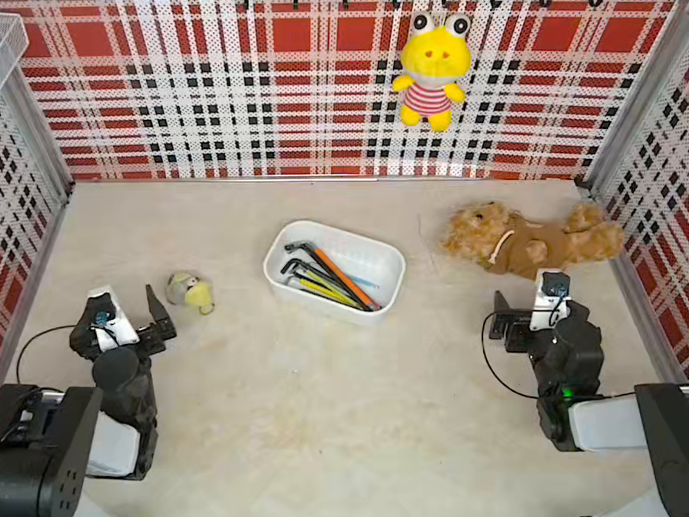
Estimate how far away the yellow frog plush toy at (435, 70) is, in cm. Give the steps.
True size ≈ 11.2 cm
Edges: (403, 67), (467, 74)
Apparent size = √((467 − 403)² + (74 − 67)²) = 64 px
Focal length ≈ 560 px
Distance from the camera = focal length × true size / apparent size = 560 × 11.2 / 64 = 98.0 cm
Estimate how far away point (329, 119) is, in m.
1.18
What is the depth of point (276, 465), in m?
0.86
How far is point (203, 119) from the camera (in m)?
1.18
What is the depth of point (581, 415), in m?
0.67
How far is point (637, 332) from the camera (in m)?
1.01
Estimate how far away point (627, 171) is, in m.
1.18
